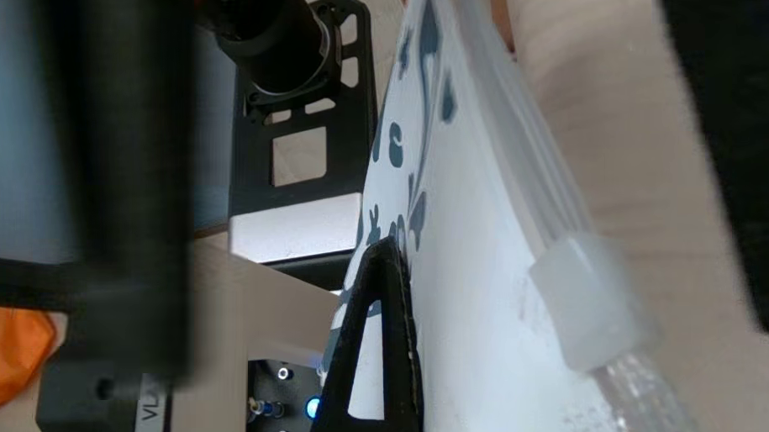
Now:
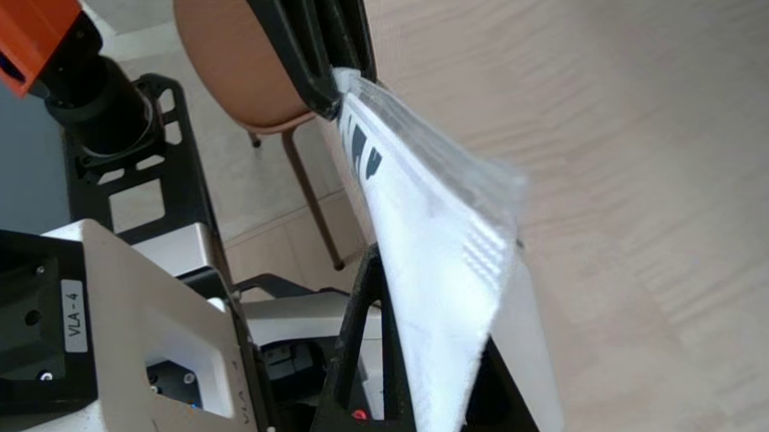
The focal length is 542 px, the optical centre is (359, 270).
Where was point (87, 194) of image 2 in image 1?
[250, 135]
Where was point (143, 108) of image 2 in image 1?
[320, 39]
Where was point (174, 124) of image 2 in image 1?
[352, 61]
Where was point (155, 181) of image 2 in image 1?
[322, 130]
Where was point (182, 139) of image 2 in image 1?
[359, 81]
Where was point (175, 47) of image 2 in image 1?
out of view
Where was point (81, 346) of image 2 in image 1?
out of view
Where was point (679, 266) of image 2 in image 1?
out of view
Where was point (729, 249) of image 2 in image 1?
out of view
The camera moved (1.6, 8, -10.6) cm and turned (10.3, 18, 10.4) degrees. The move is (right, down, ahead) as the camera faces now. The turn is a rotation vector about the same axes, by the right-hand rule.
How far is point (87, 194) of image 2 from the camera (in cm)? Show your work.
Match in image 1: (250, 135)
Lens distortion: small
With the camera's turn undone = (250, 135) rotated by (-10.3, -18, -10.4) degrees = (43, 265)
Shift in y = 265 - 194 = 71 px
Pixels from centre = 265 - 270 = -5 px
Depth = (focal length × move down - pixels from centre × move ahead) / shift = (542 × 8 - (-5) × (-10.6)) / 71 = (4336 - 53) / 71 = 4283 / 71 = 60.3 cm
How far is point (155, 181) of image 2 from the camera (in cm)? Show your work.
Match in image 1: (322, 130)
Lens distortion: small
With the camera's turn undone = (322, 130) rotated by (-10.3, -18, -10.4) degrees = (128, 249)
Shift in y = 249 - 181 = 68 px
Pixels from centre = 249 - 270 = -21 px
Depth = (focal length × move down - pixels from centre × move ahead) / shift = (542 × 8 - (-21) × (-10.6)) / 68 = (4336 - 222.6) / 68 = 4113.4 / 68 = 60.5 cm
